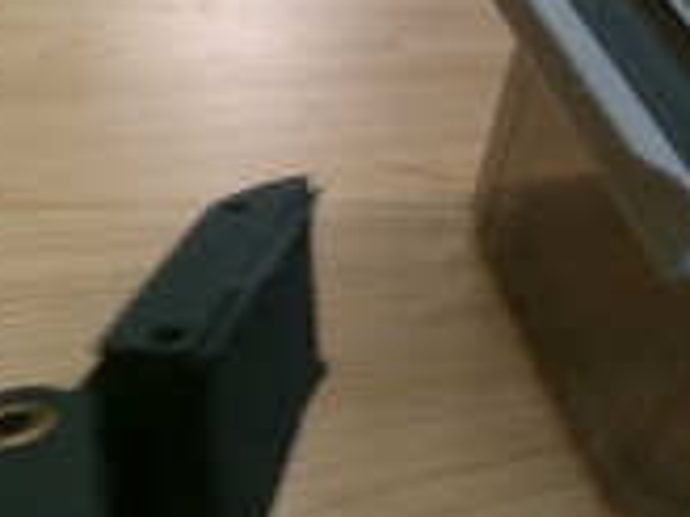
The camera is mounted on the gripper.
Of the spot at pixel [267, 107] and the spot at pixel [254, 414], the one farther from the camera is the spot at pixel [267, 107].
By my estimate, the spot at pixel [515, 359] is 0.24 m from the camera.
The depth at the spot at pixel [111, 107] is 0.27 m.
Comparing the spot at pixel [342, 212] and the spot at pixel [48, 338], the more distant object is the spot at pixel [342, 212].
